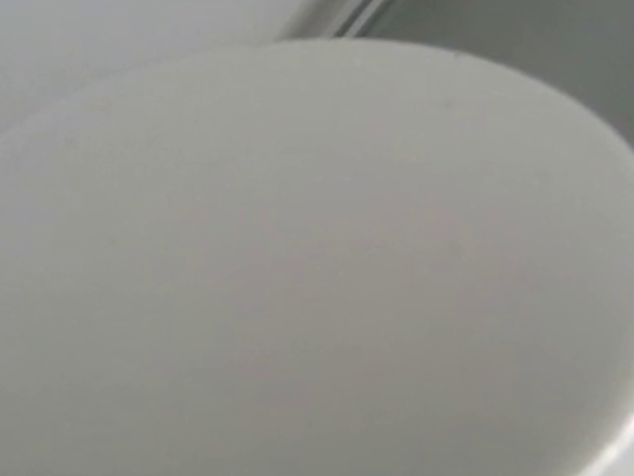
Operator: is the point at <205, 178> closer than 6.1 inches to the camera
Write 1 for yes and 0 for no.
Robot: 1
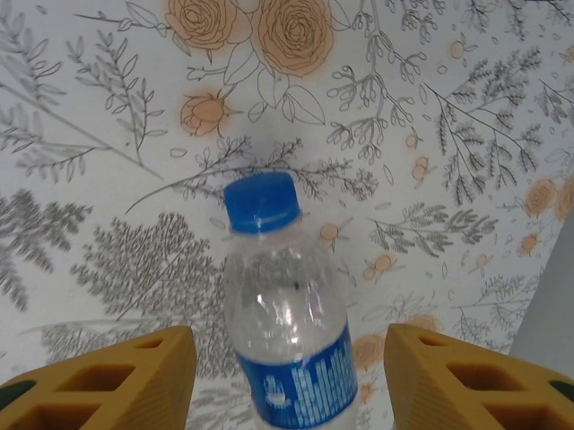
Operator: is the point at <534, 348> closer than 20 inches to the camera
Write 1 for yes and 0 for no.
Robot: 1
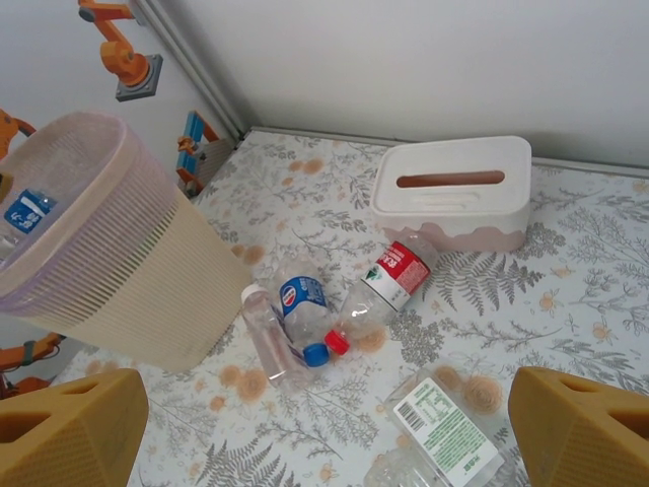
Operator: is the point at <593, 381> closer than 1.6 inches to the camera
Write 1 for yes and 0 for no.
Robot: 0
